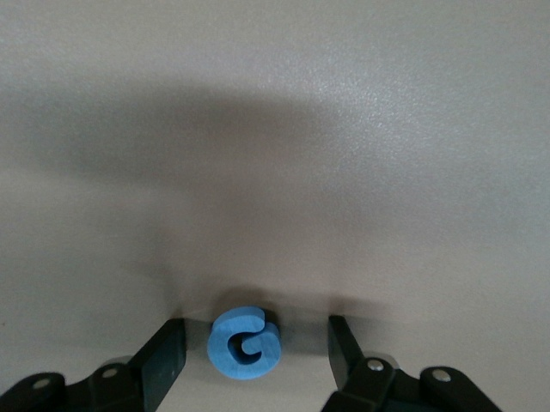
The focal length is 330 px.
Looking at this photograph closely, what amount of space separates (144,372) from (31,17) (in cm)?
13.1

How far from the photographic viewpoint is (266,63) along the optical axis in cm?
12.2

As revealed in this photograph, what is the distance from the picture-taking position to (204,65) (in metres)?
0.122

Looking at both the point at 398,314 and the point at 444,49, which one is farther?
the point at 398,314

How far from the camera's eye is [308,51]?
12.1 cm

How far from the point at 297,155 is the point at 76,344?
0.130 meters

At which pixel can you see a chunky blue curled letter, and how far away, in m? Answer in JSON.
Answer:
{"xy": [244, 344], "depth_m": 0.140}

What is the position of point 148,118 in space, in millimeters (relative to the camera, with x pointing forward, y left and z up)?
(126, 49, 34)

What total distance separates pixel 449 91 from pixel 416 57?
0.060 ft

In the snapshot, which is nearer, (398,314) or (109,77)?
(109,77)

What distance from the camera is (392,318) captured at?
0.148m

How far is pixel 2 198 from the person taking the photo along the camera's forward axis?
0.435 feet

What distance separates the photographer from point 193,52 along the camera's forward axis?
121 millimetres

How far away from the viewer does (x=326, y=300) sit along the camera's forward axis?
145mm

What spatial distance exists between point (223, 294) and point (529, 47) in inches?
6.03

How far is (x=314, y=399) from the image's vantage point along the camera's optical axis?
0.517ft

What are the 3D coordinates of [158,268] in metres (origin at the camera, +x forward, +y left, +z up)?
(0.140, 0.050, -0.026)
